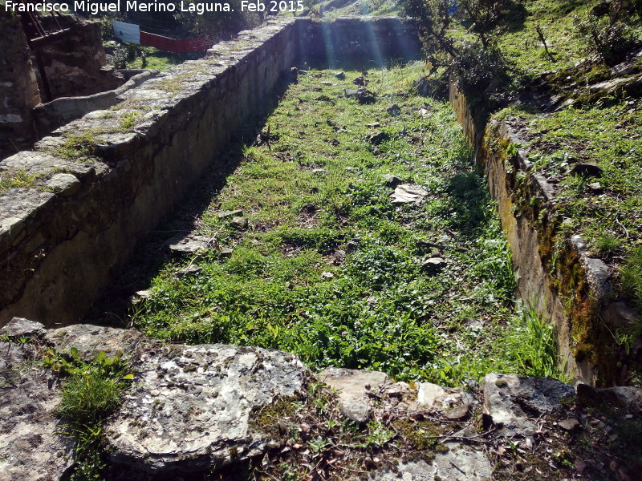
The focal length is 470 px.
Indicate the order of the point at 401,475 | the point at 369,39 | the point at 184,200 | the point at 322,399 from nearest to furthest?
the point at 401,475
the point at 322,399
the point at 184,200
the point at 369,39

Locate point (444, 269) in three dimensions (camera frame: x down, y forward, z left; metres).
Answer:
(0.24, 3.96, -1.04)

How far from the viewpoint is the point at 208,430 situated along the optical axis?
77.8 inches

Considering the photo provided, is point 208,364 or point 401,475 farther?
point 208,364

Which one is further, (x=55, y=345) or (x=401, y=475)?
(x=55, y=345)

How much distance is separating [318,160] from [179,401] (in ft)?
15.4

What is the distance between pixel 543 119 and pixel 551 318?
93.7 inches

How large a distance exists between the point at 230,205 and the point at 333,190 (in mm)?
1180

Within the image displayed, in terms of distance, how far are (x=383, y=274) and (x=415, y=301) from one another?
1.47 ft

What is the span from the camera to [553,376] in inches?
103

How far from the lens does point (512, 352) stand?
9.58ft

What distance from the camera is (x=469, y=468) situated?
1816mm

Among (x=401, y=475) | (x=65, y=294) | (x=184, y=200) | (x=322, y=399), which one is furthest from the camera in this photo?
(x=184, y=200)

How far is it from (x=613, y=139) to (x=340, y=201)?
2.59 m

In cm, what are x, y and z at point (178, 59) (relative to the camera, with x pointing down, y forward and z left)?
(-482, 1260, 379)

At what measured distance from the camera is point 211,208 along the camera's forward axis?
16.8ft

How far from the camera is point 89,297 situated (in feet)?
11.4

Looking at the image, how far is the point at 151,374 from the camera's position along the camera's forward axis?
2260 millimetres

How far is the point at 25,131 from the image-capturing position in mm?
6637

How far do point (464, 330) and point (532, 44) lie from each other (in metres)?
5.17

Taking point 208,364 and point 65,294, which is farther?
point 65,294

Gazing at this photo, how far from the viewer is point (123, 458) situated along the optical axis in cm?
189

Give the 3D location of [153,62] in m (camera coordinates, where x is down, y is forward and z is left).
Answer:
(-4.63, 12.28, 4.34)
